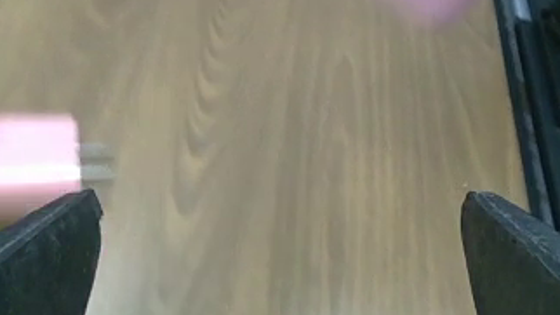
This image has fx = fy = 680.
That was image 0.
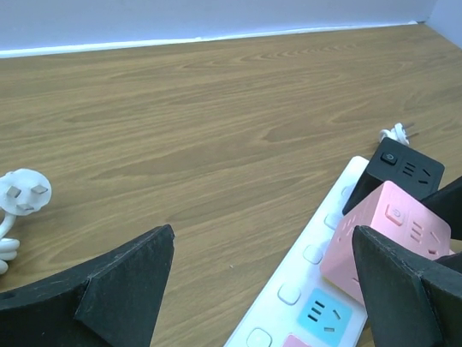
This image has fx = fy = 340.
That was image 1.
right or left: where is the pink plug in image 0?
left

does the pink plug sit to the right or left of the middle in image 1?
right

